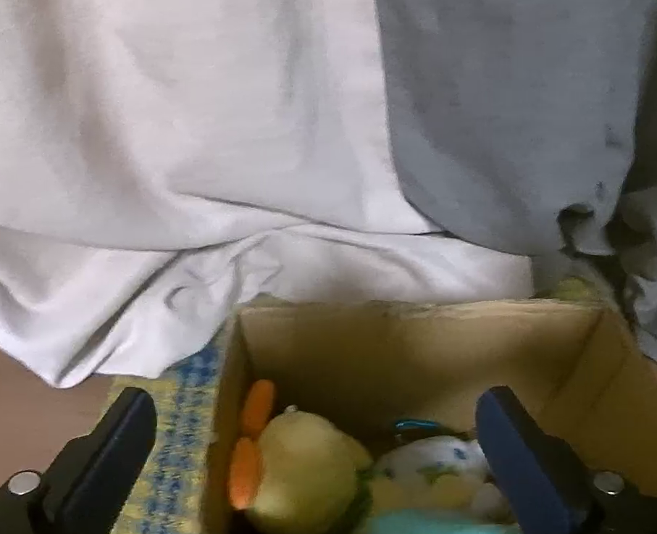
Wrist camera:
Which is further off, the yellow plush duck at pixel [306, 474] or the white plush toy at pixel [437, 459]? white plush toy
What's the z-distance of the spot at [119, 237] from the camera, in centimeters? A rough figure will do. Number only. 33
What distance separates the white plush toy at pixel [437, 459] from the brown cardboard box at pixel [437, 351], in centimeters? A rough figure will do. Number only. 7
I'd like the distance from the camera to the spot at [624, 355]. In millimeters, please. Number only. 222
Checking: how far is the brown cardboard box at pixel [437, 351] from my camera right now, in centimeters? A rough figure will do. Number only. 26
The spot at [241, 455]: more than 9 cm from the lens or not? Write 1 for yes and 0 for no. 1
